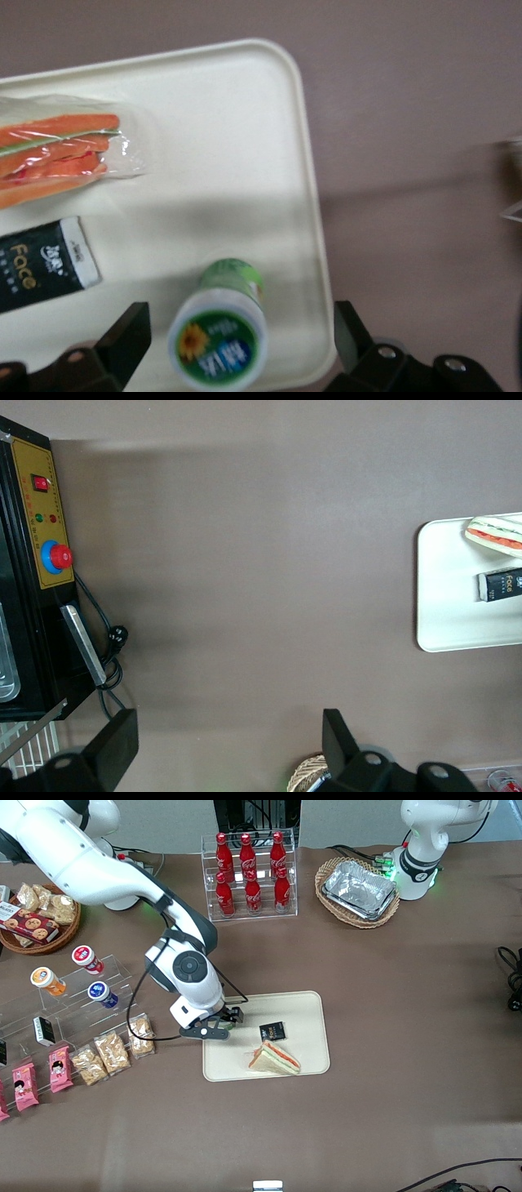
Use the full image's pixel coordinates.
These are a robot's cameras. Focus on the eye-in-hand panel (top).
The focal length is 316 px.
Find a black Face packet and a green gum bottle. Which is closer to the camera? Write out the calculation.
Black Face packet: at (45, 264), depth: about 21.5 cm
Green gum bottle: at (220, 327), depth: about 15.7 cm
Compare the depths: 15.7 < 21.5
Closer to the camera: green gum bottle
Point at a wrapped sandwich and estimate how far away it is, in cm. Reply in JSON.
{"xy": [62, 154], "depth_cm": 19.4}
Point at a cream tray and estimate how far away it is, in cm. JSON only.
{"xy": [227, 140], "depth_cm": 23.9}
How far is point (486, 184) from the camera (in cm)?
24.7
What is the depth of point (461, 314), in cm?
25.8
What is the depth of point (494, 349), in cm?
26.1
